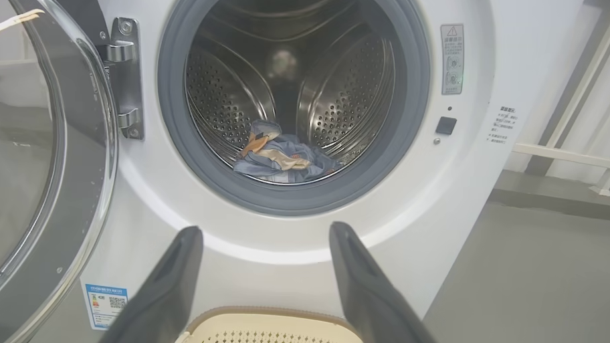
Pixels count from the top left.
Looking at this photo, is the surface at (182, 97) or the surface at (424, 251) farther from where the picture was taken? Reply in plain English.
The surface at (424, 251) is further.
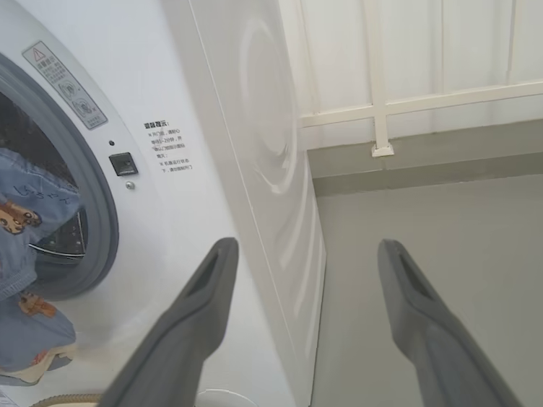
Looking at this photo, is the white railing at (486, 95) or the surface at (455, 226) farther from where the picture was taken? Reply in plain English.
The white railing at (486, 95) is further.
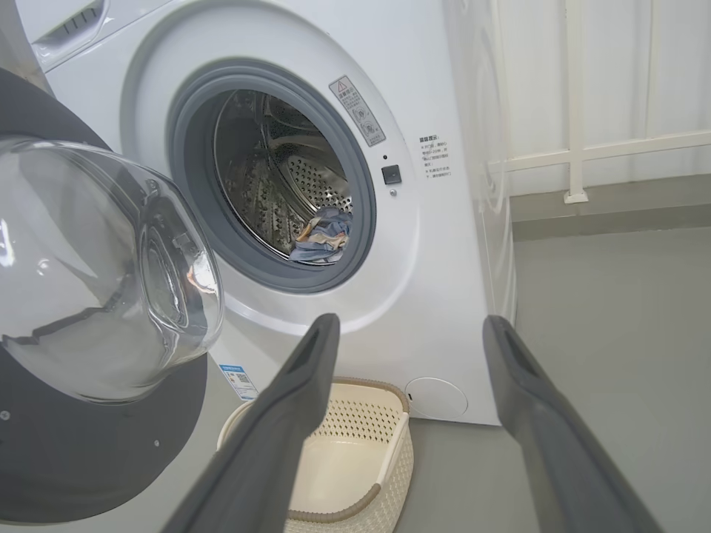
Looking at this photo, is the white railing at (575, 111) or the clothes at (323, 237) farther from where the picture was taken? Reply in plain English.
The white railing is further.
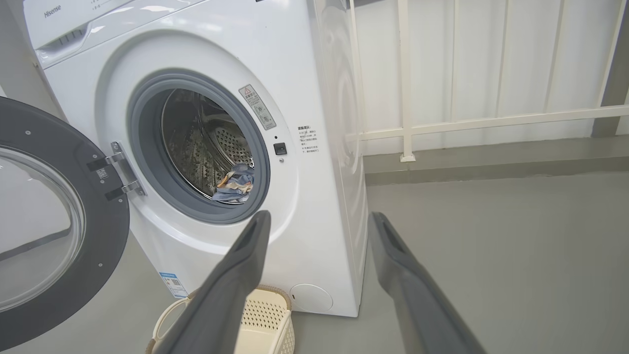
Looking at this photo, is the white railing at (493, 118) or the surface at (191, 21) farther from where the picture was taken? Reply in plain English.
The white railing at (493, 118) is further.
